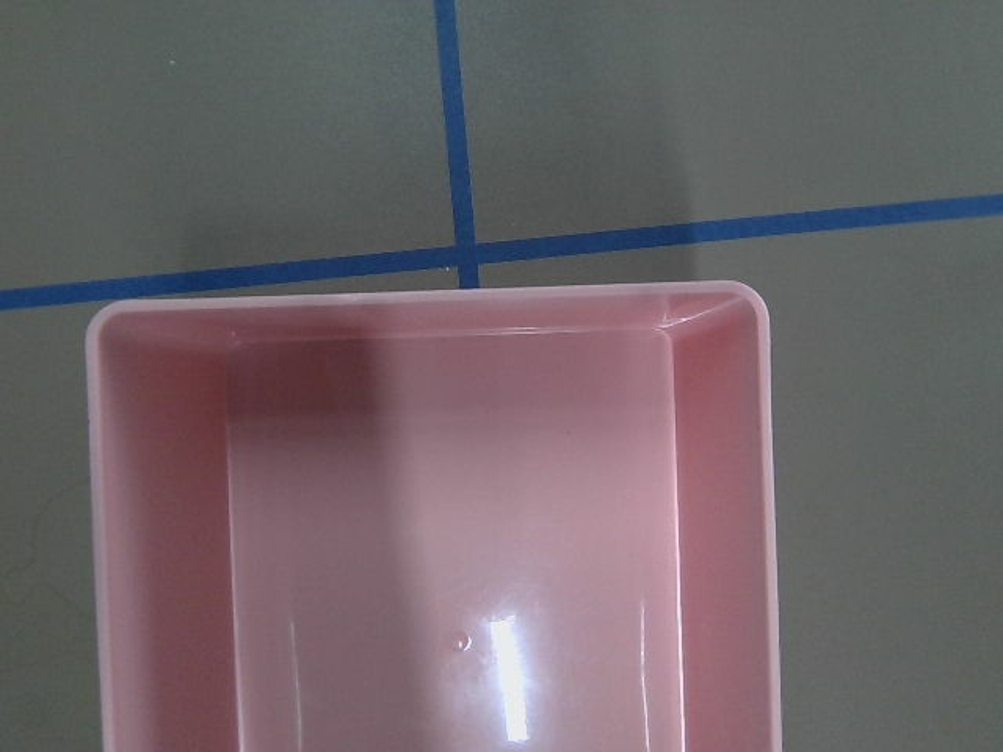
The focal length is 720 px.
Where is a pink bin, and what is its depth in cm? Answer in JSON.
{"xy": [455, 520], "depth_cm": 35.6}
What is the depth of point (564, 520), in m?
0.355
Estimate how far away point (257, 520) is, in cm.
35.7
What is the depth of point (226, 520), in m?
0.355
